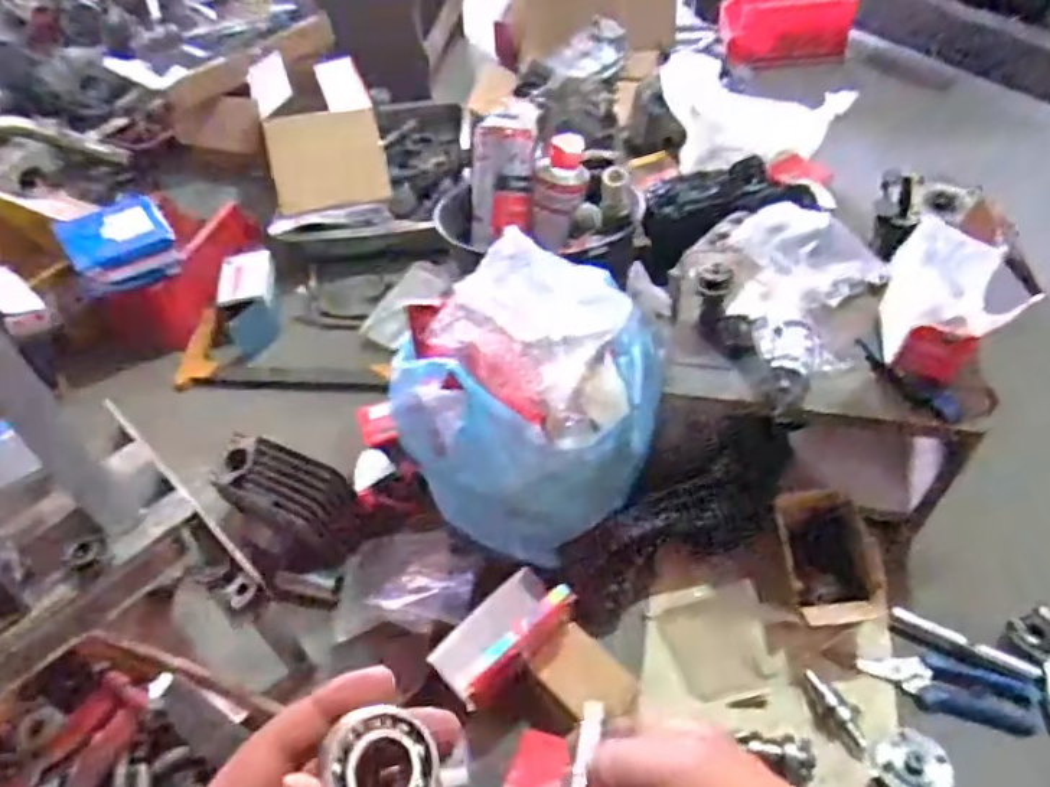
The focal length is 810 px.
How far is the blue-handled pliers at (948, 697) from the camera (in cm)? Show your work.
Edges: (856, 662), (1042, 724)
True size across the line of sight ≈ 17.8 cm
Size in the image = sqrt((1042 - 856)^2 + (724 - 662)^2) = 196 px
Distance = focal length * true size / size in the image = 810 * 17.8 / 196 = 73.6 cm
